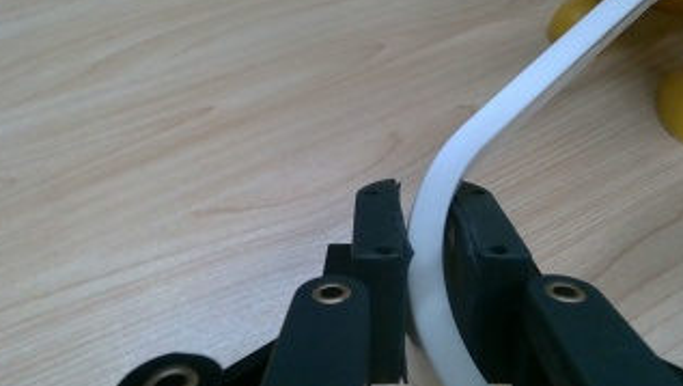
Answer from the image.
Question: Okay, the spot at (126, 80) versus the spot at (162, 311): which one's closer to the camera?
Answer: spot at (162, 311)

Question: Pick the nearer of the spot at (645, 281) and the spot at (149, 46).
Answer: spot at (645, 281)

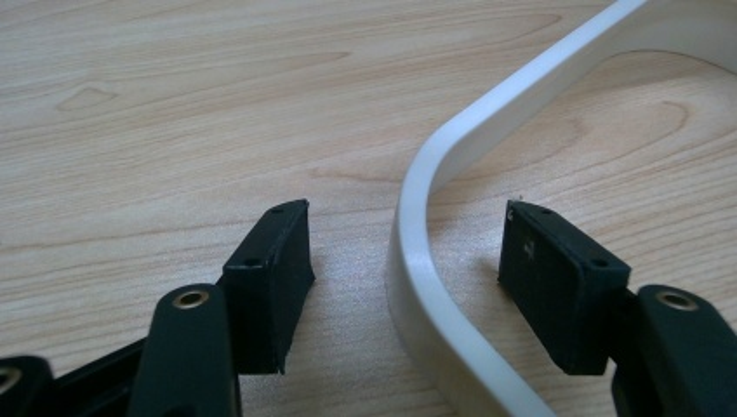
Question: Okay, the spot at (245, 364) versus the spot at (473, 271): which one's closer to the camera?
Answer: spot at (245, 364)

